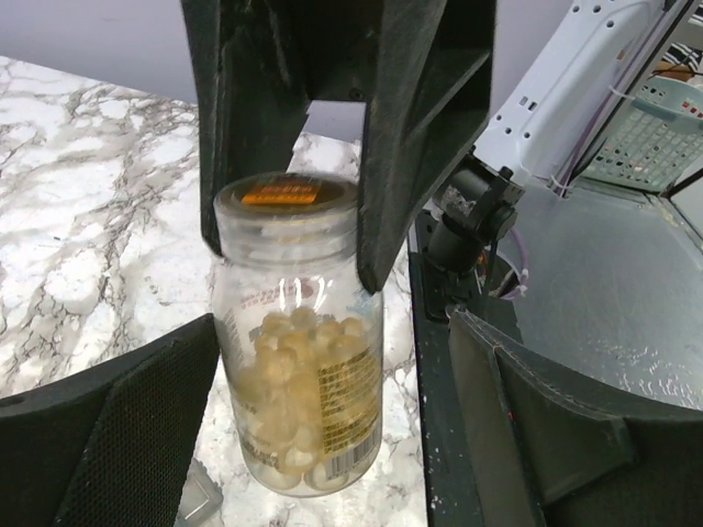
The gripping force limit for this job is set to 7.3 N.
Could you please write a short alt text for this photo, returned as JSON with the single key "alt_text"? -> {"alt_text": "A black robot gripper holding a clear container of pale, rounded pieces above a white marble-patterned surface"}
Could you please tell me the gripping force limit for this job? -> 7.3 N
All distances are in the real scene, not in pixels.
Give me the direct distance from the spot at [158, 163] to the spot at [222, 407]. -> 35.1 centimeters.
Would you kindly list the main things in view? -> Black gripper, clear container, marble-patterned surface, plastic basket, robot equipment
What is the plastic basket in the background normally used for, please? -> Holding or carrying items
